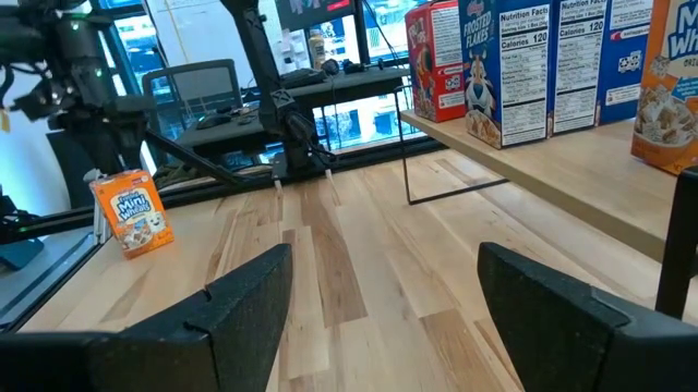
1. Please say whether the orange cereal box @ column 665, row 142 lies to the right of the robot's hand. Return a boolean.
True
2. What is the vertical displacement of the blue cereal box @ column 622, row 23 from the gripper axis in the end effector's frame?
Up: 8.5 cm
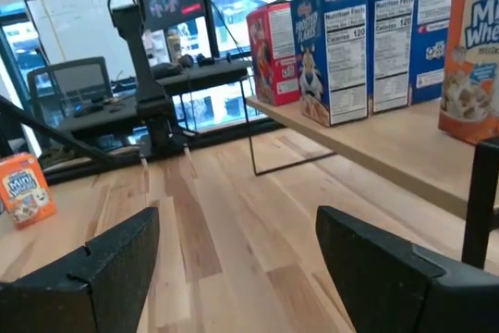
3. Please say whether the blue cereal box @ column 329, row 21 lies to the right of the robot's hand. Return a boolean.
True
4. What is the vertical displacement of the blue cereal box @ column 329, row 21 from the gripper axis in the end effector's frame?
Up: 8.2 cm
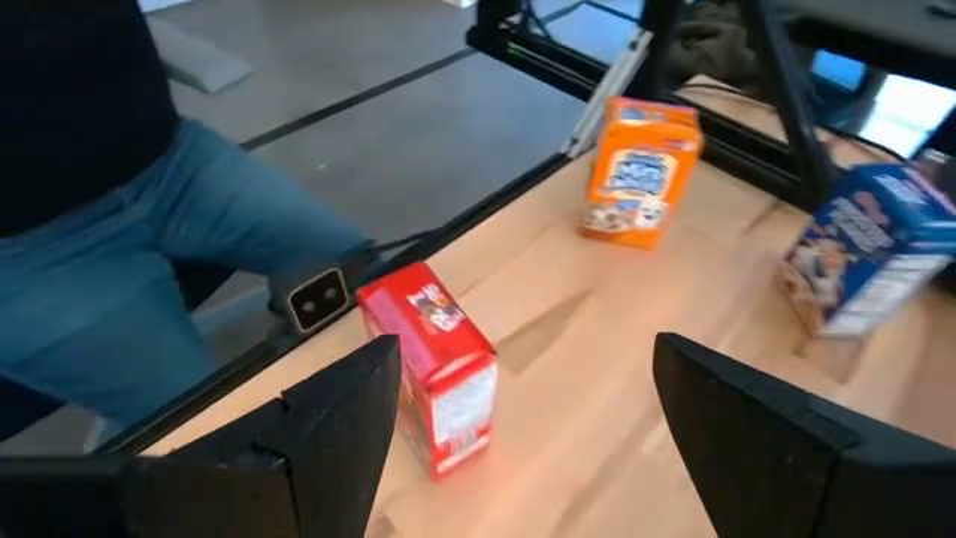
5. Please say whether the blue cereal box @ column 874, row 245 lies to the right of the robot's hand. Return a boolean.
True
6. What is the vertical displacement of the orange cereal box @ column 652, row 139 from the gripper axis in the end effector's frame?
Up: 1.8 cm
